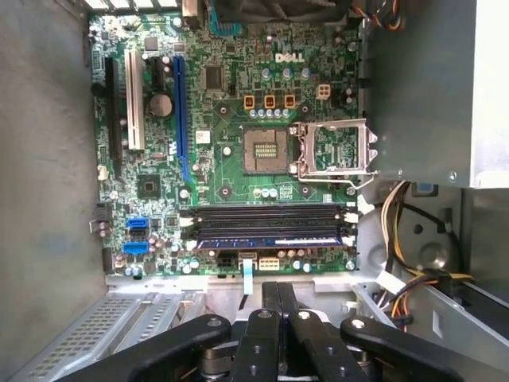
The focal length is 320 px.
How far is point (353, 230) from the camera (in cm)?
28.4
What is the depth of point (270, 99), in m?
0.28
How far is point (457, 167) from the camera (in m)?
0.16
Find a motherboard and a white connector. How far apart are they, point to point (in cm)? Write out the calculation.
Motherboard: pixel (203, 194), depth ~ 29.6 cm
White connector: pixel (133, 57), depth ~ 27.2 cm
Gap across the image ~ 13.3 cm
Depth gap = 29.6 - 27.2 = 2.4 cm
Straight-line distance = sqrt(gap across the image**2 + depth gap**2) = sqrt(13.3**2 + 2.4**2) = 13.5 cm
